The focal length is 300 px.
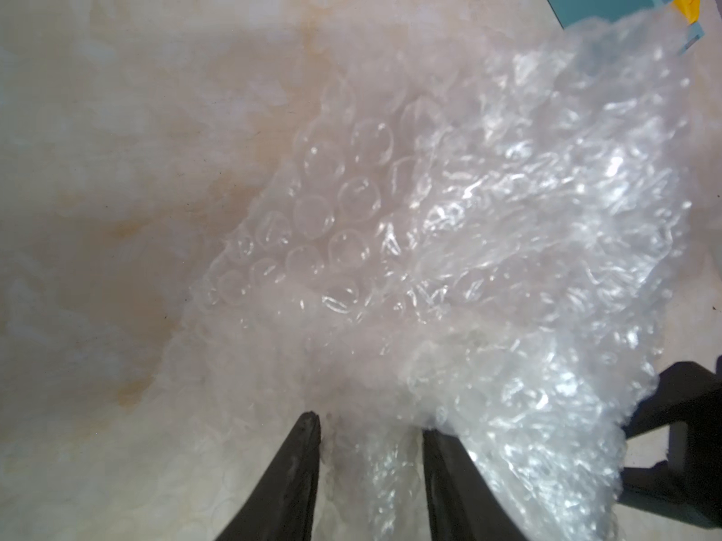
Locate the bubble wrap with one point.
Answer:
[471,244]

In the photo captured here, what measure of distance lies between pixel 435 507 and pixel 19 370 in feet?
0.55

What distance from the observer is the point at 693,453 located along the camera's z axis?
127 mm

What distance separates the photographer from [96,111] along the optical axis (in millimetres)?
143

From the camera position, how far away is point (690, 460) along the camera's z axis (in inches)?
5.05

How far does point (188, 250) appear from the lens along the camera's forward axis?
0.15m

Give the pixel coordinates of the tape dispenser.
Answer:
[598,7]

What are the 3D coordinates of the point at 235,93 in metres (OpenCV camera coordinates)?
(-0.068, -0.090, 0.163)

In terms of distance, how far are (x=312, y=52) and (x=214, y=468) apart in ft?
0.71

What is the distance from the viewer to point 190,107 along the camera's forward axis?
0.16 meters

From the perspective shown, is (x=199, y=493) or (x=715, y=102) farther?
(x=715, y=102)

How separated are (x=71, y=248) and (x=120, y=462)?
9.1cm

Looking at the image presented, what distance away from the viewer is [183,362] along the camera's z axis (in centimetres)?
14.6

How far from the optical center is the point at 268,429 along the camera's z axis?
0.15 m

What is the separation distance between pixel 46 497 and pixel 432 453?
160 millimetres

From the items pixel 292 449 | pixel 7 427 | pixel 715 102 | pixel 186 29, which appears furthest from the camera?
pixel 715 102

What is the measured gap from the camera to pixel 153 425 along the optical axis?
14.1 centimetres

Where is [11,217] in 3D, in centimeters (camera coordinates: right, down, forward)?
(-14.9, -2.1, 13.1)

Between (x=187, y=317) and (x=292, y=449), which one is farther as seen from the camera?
(x=187, y=317)
